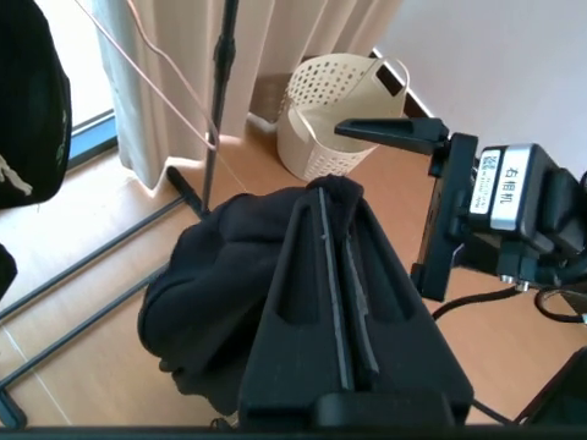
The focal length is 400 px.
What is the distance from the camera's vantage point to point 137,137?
1038 mm

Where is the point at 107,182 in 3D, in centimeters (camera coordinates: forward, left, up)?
(133.3, 62.1, 12.4)

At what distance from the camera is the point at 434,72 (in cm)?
155.0

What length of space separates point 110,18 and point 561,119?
1344mm

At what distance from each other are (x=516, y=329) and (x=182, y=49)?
152.8cm

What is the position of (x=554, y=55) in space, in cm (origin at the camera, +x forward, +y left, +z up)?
(120.7, -80.4, 50.7)

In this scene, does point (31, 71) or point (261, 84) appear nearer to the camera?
point (31, 71)

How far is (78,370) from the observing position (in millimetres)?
1131

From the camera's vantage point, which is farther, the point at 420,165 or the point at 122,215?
the point at 420,165

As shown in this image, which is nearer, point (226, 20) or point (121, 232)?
point (226, 20)

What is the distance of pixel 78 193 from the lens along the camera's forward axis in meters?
1.30

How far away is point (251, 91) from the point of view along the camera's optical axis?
1.22 m

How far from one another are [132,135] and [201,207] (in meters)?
0.38

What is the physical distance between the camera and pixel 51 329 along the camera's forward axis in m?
1.15

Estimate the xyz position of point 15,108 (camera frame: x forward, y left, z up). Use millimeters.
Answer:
(547, 380, 153)

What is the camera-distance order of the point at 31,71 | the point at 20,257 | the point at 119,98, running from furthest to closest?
1. the point at 20,257
2. the point at 119,98
3. the point at 31,71

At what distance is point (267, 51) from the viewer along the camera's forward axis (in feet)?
3.98

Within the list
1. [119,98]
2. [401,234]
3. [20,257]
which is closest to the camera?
[119,98]

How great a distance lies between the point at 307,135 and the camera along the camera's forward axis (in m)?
1.27

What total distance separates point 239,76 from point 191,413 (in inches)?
38.81

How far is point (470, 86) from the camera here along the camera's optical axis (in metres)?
1.47

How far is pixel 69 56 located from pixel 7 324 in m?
0.76

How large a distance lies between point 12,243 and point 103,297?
31.0 centimetres
